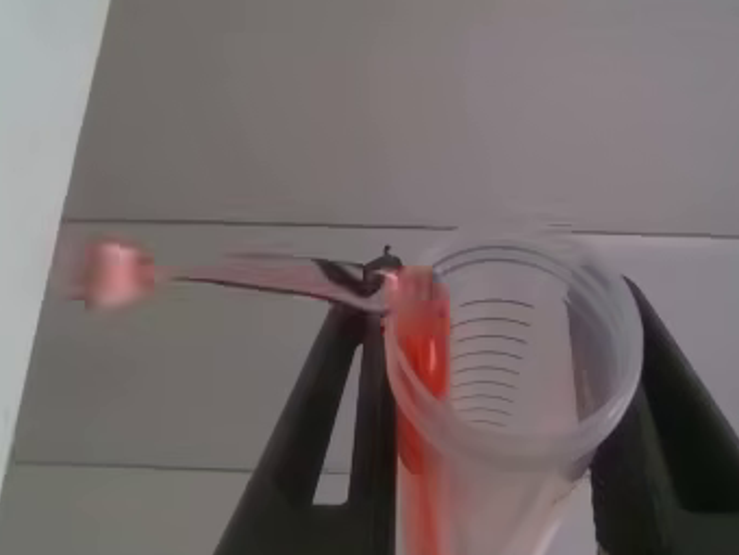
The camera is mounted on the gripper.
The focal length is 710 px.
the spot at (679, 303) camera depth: 1177 millimetres
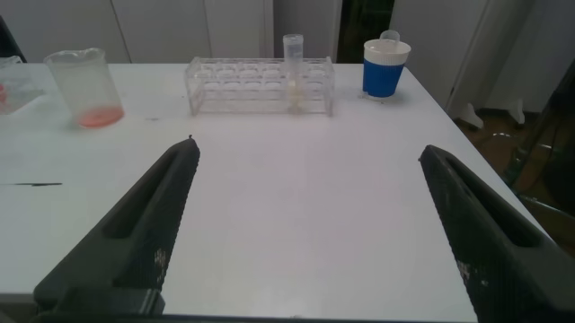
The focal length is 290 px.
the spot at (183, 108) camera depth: 515 millimetres
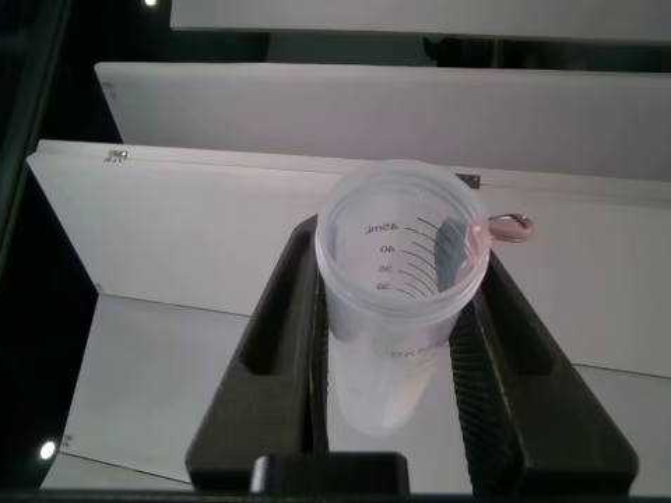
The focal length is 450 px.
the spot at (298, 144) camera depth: 1103 millimetres
